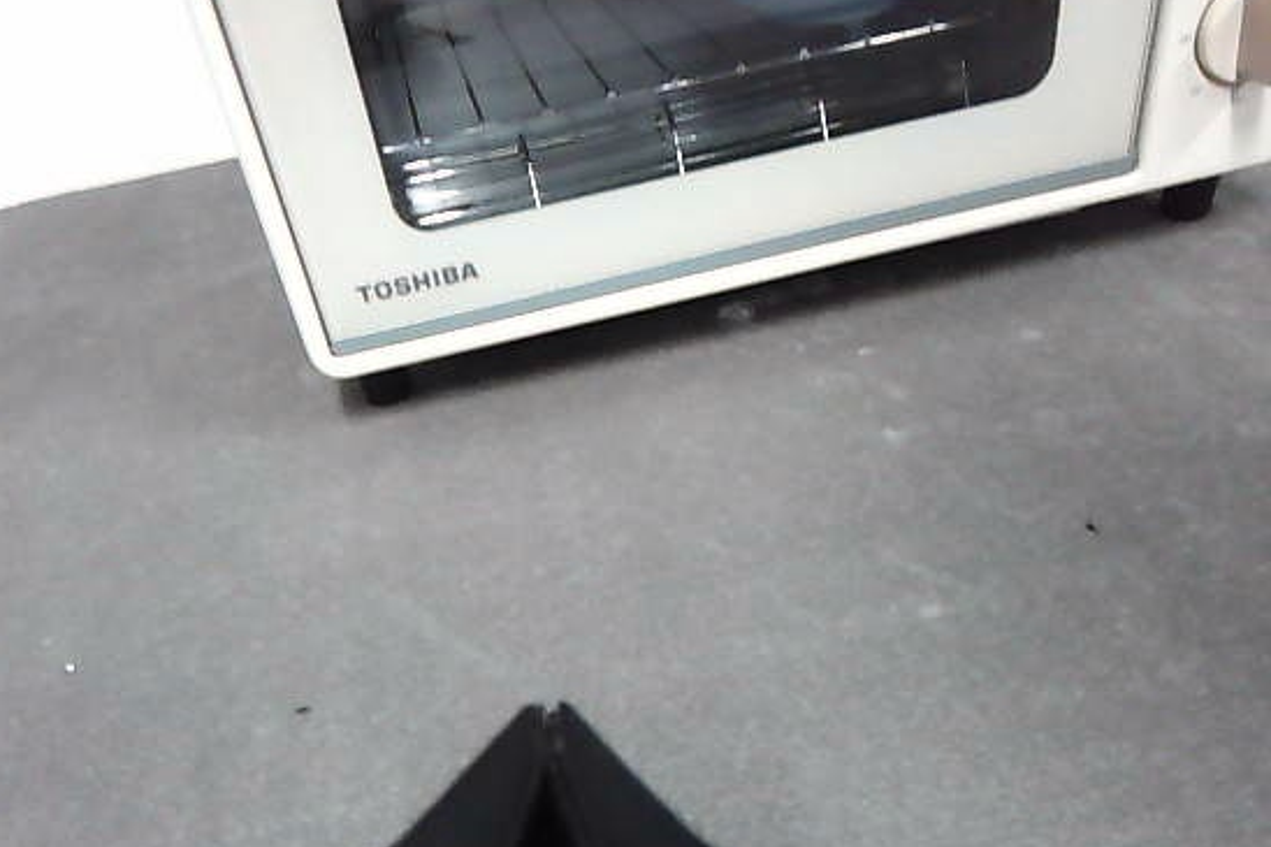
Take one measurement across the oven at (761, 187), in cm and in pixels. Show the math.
Actual size: about 35.3 cm
Endpoints: (249, 187), (1216, 187)
Apparent size = 1216 - 249 = 967 px
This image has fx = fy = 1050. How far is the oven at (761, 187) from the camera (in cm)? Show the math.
Distance from the camera = focal length * actual size / apparent size = 1050 * 35.3 / 967 = 38.3 cm
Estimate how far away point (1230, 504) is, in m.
0.285
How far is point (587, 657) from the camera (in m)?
0.281
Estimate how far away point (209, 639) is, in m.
0.314
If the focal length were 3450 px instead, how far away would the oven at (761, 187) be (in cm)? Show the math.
Distance from the camera = focal length * actual size / apparent size = 3450 * 35.3 / 967 = 125.9 cm
